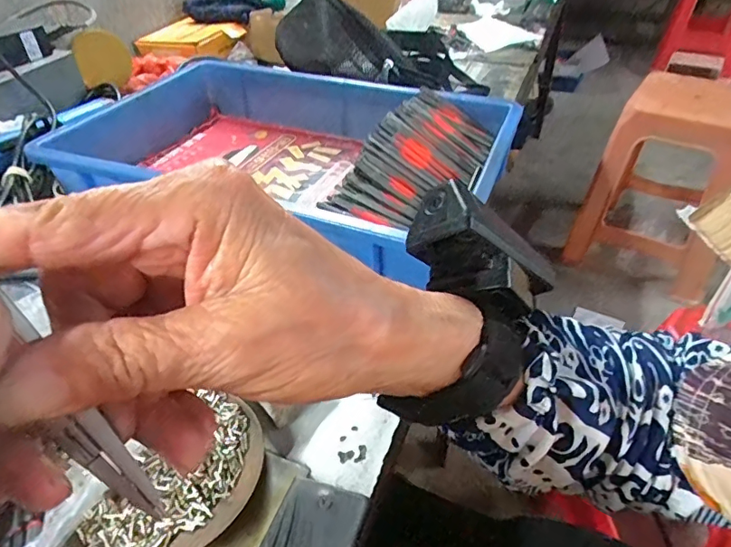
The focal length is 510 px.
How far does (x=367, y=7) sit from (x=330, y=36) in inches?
16.07

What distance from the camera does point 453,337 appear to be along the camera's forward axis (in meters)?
0.178

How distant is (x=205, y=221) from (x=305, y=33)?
74.6cm

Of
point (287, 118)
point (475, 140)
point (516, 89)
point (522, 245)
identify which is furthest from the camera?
point (522, 245)

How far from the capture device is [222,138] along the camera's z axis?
673 mm

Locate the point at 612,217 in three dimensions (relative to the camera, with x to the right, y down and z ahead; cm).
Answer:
(80.9, -18.4, 164.4)

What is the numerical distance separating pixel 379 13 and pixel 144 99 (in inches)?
25.95

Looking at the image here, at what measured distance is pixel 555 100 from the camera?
2265mm

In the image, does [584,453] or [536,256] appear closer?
[584,453]

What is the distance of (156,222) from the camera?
12.8cm

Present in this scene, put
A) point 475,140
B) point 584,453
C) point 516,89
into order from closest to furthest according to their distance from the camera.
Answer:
point 584,453
point 475,140
point 516,89

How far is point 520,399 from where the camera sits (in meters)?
0.208

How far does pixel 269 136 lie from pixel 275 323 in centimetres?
58.3

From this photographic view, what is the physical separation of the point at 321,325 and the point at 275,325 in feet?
0.042

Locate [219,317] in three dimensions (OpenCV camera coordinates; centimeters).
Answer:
(-3.8, 1.2, 13.3)

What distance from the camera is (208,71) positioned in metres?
0.660

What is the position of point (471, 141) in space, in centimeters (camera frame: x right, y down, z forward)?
(11.5, -14.2, 54.4)

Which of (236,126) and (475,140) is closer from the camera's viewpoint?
(475,140)

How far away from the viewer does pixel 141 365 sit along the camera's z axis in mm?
127

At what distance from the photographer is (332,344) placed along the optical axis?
0.142 m

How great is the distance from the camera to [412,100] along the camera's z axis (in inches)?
21.86

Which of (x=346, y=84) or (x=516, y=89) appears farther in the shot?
(x=516, y=89)

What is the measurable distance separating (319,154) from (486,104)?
0.209m
